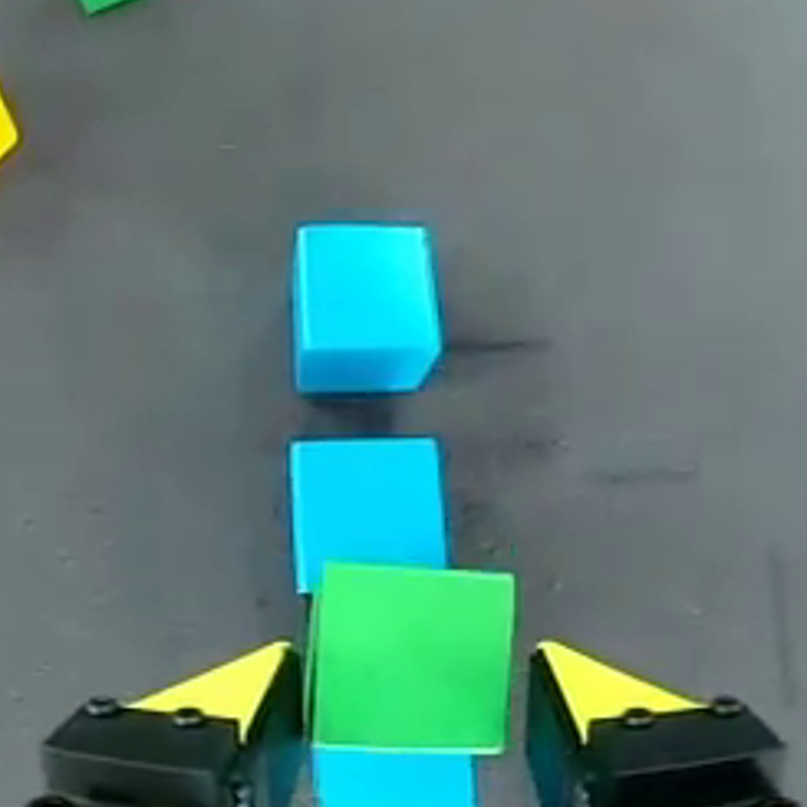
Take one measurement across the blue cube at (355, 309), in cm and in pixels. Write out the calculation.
Actual size ~ 3.0 cm
Edges: (294, 309), (436, 309)
Size in the image = 436 - 294 = 142 px
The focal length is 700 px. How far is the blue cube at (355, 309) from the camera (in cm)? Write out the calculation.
Depth = focal length * actual size / size in the image = 700 * 3.0 / 142 = 14.8 cm
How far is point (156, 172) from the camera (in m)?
0.177
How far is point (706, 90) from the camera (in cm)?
23.3
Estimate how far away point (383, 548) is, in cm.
13.2
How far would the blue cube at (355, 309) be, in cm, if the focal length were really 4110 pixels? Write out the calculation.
Depth = focal length * actual size / size in the image = 4110 * 3.0 / 142 = 86.8 cm
